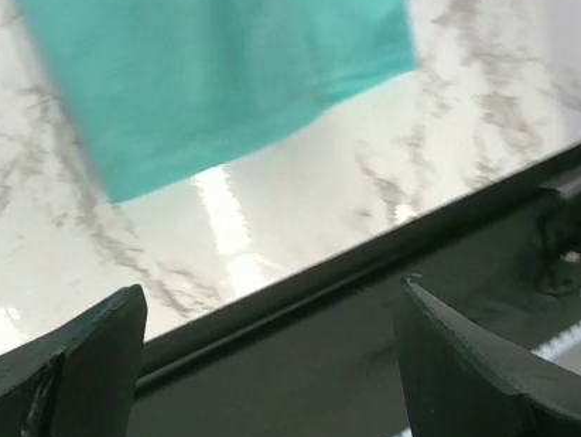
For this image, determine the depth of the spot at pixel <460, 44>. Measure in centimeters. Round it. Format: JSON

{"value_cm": 35}

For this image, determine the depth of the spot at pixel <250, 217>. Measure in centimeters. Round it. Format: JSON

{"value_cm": 31}

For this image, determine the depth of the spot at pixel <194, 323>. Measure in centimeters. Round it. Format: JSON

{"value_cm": 31}

